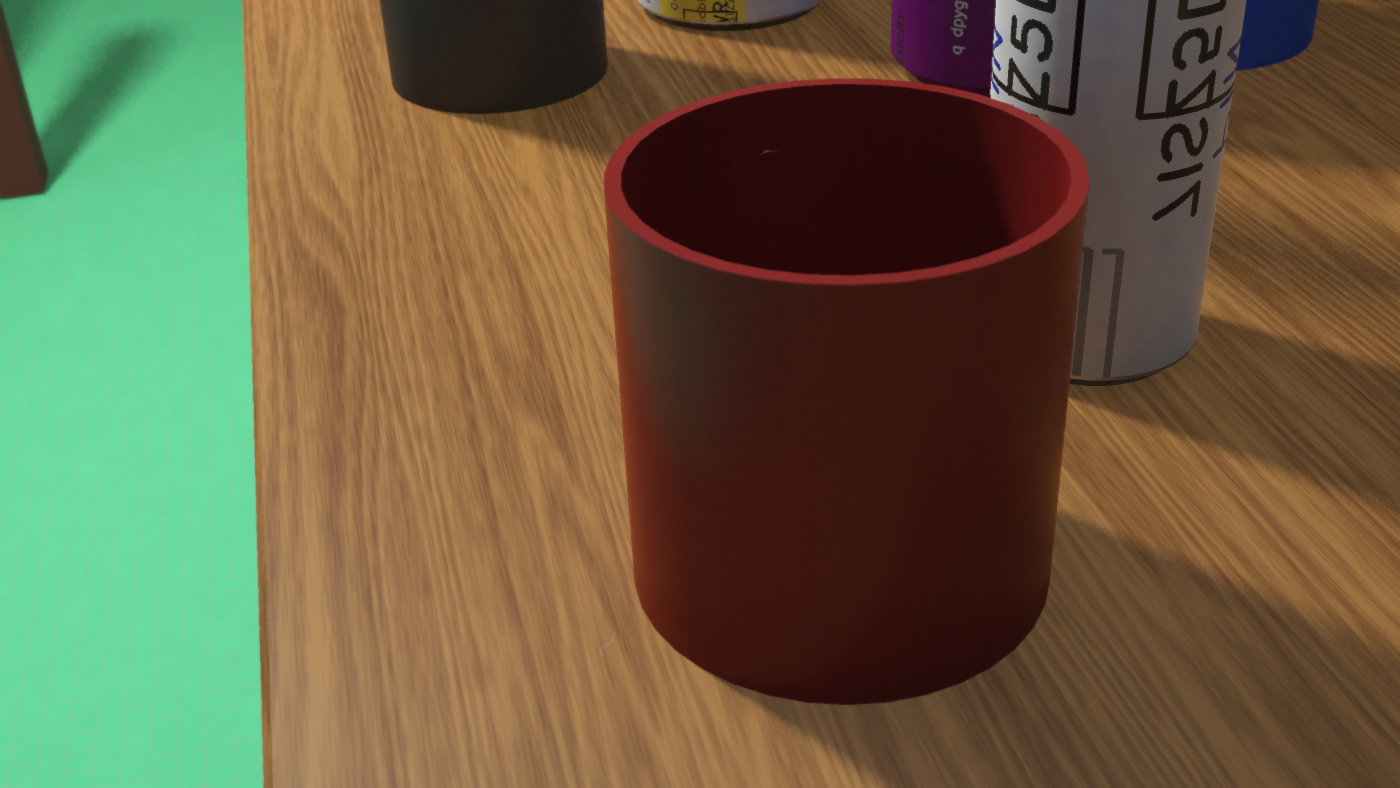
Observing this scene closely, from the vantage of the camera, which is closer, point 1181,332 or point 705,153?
point 705,153

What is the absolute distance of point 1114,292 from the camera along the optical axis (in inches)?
14.37

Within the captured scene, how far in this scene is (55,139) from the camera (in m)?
2.196

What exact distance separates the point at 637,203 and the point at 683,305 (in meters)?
0.044

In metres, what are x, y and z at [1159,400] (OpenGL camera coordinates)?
(0.107, -0.002, -0.377)

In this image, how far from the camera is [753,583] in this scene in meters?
0.286

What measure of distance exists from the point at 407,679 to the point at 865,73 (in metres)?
0.318

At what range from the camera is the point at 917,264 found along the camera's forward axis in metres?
0.334

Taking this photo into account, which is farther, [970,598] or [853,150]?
[853,150]

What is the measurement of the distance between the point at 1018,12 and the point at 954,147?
1.91 inches

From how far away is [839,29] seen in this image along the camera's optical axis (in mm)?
592

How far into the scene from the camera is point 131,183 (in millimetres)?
2065

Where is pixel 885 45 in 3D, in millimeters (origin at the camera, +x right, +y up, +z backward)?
(66, 124, -577)

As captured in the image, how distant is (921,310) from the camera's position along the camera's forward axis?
0.253m

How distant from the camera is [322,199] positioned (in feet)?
1.598

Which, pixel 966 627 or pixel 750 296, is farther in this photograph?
pixel 966 627

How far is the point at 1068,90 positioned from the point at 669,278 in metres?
0.124
